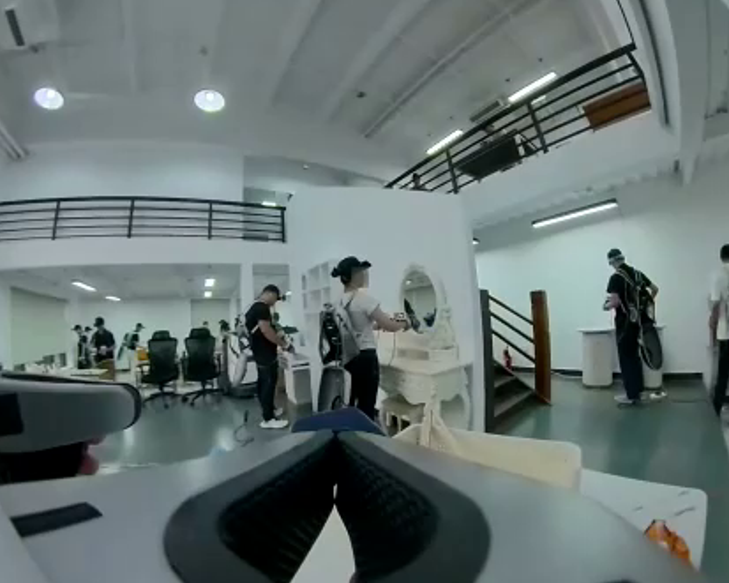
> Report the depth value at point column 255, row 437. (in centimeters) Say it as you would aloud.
two hundred thirty-eight centimetres
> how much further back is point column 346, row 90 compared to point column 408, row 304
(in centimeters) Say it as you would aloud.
two hundred thirty-eight centimetres
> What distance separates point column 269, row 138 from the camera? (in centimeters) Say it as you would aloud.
five hundred six centimetres
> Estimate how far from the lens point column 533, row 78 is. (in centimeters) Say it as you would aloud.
four hundred seventy-two centimetres
